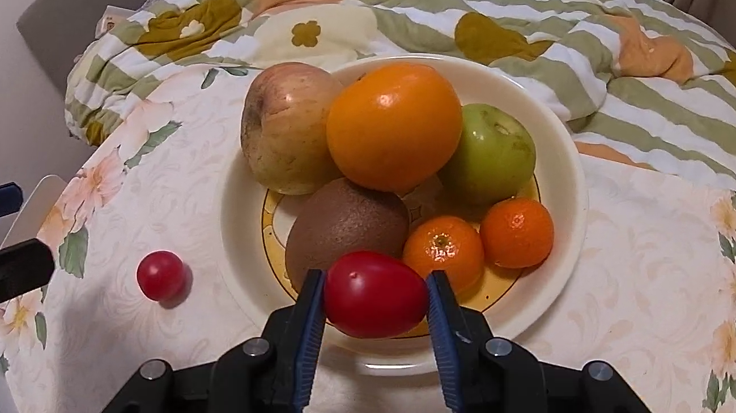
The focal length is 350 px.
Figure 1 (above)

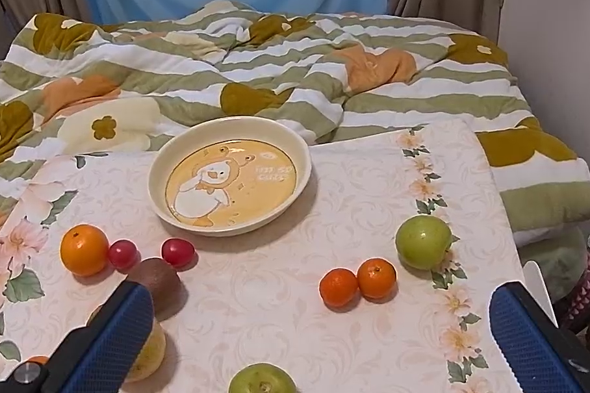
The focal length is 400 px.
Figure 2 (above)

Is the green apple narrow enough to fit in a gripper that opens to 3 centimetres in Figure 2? Nope.
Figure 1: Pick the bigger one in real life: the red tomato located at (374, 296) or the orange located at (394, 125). orange
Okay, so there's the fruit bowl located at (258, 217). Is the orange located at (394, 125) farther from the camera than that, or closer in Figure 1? closer
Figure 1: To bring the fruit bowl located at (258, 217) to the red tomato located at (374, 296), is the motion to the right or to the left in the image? right
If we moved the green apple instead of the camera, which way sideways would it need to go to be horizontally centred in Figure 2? left
